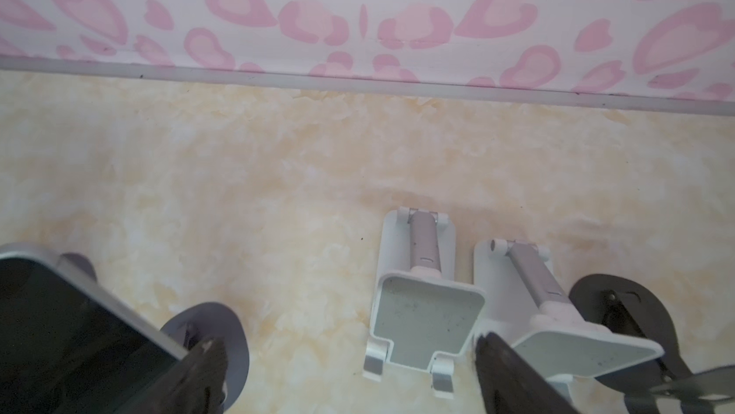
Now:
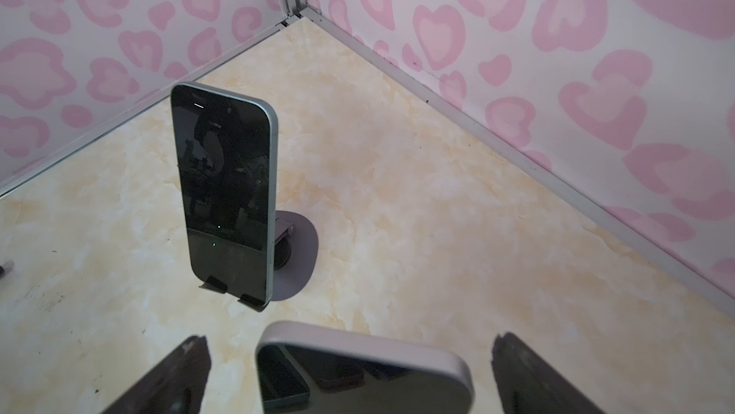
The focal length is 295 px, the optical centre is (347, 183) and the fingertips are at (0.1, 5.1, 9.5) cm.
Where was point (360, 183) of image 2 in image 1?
[106, 186]
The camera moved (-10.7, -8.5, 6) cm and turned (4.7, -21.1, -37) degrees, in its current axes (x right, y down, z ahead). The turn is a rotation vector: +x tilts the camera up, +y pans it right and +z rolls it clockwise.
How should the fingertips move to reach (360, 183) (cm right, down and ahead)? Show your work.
Match in image 1: (106, 186)
Lens distortion: small
With the camera's turn undone = (106, 186) rotated by (-4.7, 21.1, 37) degrees = (275, 118)
Disparity in x = 275 - 360 = -85 px
Pixels from centre = 275 - 347 = -72 px
Depth = (focal length * move right - pixels from centre * move ahead) / disparity = (295 * (-10.7) - (-72) * 6) / (-85) = (-3156.5 - (-432)) / (-85) = -2724.5 / (-85) = 32.1 cm
Right of the camera = (x - centre x) * depth / focal length = (360 - 347) * 32.1 / 295 = 1.4 cm
Down from the camera = (y - centre y) * depth / focal length = (183 - 183) * 32.1 / 295 = 0.0 cm
Offset = (right, down, depth) - fingertips = (1.4, 0.0, 32.1) - (0.1, 5.1, 9.5) = (1.3, -5.1, 22.6) cm
Would the fingertips close on that exact spot? no
